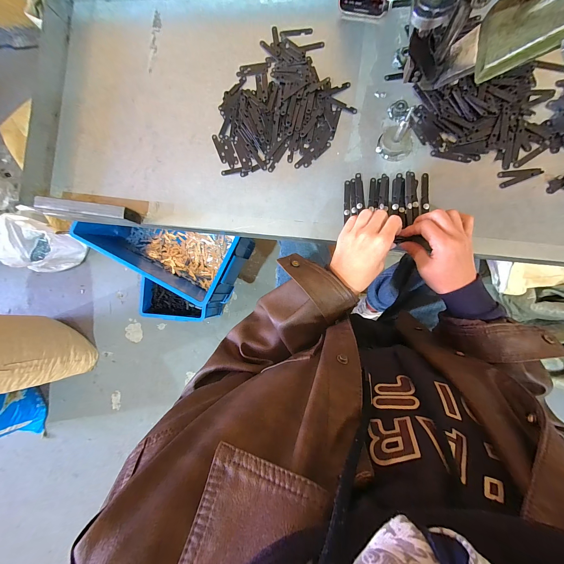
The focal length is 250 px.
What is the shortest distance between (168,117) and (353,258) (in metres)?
0.40

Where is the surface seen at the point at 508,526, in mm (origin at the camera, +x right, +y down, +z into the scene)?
(114, 123, 126)

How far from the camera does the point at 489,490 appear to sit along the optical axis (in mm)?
162

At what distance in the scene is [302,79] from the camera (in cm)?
38.6

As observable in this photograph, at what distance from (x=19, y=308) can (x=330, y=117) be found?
1943mm

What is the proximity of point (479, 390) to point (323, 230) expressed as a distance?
0.26m

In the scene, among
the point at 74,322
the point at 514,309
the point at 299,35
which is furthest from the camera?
the point at 74,322

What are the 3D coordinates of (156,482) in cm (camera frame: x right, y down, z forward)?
(-8.0, 12.8, 15.9)

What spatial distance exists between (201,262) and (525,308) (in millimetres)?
1306

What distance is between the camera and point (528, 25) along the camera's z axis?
0.18 meters

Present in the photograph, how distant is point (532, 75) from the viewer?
343 mm

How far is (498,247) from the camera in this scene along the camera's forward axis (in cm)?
35.1

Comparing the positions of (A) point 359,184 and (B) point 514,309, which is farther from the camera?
(B) point 514,309

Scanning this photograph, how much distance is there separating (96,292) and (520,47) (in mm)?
1693

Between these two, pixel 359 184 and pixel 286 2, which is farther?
pixel 286 2

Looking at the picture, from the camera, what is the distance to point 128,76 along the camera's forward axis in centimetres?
44.2

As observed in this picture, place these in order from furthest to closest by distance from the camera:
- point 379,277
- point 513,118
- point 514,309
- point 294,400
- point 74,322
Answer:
1. point 74,322
2. point 514,309
3. point 379,277
4. point 513,118
5. point 294,400

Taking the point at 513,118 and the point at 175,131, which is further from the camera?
the point at 175,131

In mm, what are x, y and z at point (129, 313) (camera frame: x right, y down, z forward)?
(-831, 171, 1358)

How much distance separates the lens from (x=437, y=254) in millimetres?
301

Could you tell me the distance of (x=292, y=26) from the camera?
0.40 metres

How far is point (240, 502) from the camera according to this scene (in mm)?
142

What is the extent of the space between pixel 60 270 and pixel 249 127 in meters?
1.51
